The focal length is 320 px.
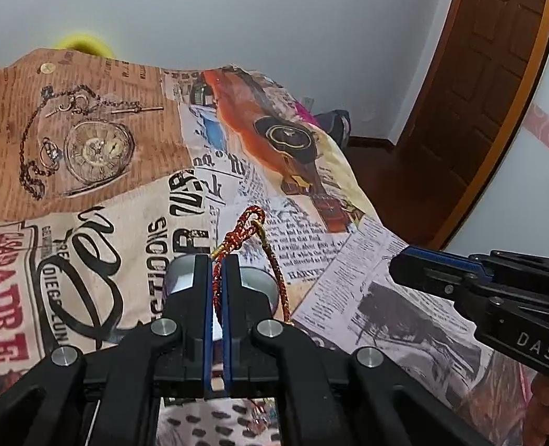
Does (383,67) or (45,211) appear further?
(383,67)

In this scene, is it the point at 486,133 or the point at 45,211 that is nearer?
the point at 45,211

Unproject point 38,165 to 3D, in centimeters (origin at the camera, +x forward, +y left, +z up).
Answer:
(41.3, 38.1, 8.5)

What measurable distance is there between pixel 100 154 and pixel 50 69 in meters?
0.214

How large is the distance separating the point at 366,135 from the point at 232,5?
53.44 inches

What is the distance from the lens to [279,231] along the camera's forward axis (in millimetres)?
387

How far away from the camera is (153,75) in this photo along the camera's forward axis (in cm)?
70.0

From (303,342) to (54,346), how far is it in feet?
0.794

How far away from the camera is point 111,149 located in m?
0.498

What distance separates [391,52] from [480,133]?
0.760 meters

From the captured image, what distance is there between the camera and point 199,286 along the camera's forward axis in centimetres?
10.0

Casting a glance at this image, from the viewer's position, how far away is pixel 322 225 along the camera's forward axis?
0.420 m

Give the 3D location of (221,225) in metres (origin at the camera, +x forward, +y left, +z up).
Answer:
(0.360, 0.060, -0.003)

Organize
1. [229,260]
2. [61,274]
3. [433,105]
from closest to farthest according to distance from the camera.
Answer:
[229,260]
[61,274]
[433,105]

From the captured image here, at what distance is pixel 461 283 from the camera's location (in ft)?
0.463

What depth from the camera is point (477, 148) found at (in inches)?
65.18

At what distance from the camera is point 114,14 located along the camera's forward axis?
99.1 cm
